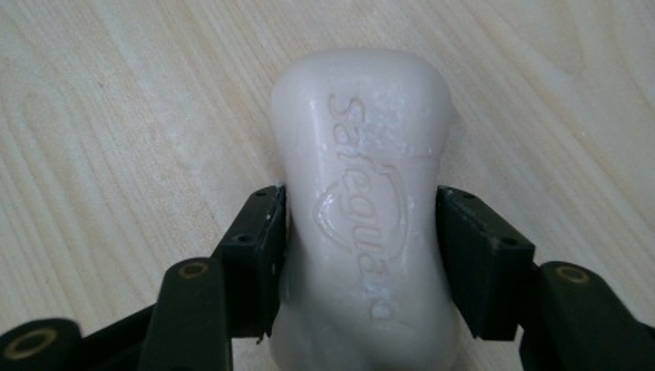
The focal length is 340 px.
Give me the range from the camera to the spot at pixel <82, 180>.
About 0.113 m from the camera.
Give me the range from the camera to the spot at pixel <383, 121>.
About 0.074 m from the camera.
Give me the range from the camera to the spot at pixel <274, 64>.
About 0.116 m from the camera.
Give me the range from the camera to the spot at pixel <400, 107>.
About 0.074 m from the camera.
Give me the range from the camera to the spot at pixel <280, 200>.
About 0.085 m from the camera.
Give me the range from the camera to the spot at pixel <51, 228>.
About 0.112 m from the camera.
